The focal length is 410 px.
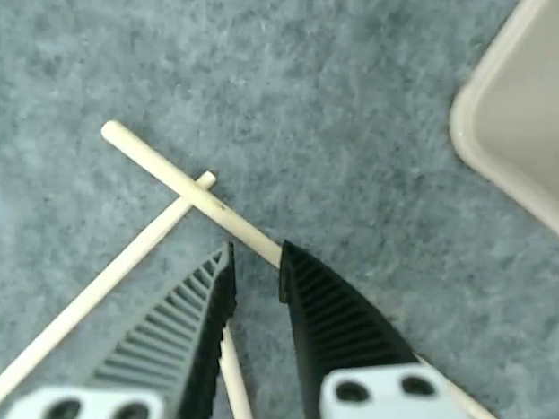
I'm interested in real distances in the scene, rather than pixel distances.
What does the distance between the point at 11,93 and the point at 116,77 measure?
3.3cm

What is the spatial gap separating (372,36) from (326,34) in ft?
0.049

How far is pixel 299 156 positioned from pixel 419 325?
0.081m

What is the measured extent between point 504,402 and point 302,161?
5.21 inches

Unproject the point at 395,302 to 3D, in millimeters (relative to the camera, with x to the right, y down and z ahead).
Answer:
(44, 35, 156)

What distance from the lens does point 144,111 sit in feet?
0.431

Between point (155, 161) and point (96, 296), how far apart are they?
0.054 metres

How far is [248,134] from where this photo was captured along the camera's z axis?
5.34 inches

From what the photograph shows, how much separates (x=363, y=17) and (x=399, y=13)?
11mm

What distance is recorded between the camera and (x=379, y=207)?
0.145 m

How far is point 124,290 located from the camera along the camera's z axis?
146mm

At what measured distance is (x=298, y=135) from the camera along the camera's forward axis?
0.137 metres

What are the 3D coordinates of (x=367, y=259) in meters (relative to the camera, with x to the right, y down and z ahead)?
(0.032, 0.018, 0.150)

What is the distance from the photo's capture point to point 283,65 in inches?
5.13

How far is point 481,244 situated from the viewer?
0.151m

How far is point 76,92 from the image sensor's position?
5.06 inches

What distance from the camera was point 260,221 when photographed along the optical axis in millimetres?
144

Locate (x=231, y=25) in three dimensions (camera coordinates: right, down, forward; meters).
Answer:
(-0.015, -0.057, 0.126)
